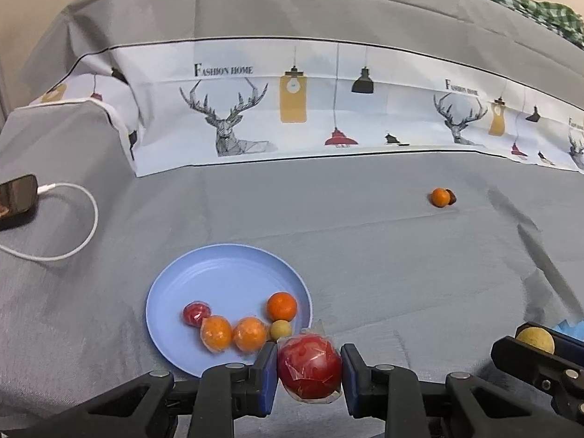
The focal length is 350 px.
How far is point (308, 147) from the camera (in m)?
0.725
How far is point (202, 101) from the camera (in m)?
0.647
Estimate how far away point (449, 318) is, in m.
0.464
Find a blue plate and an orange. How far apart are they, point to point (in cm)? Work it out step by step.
Blue plate: pixel (234, 279), depth ≈ 44.9 cm
Orange: pixel (281, 306), depth ≈ 40.9 cm
Offset across the image ≈ 7.2 cm
Depth offset = 44.9 - 40.9 = 4.0 cm
Straight-line distance = √(offset across the image² + depth offset²) = √(7.2² + 4.0²) = 8.2 cm
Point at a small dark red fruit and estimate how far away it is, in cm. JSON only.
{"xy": [196, 313], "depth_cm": 38.2}
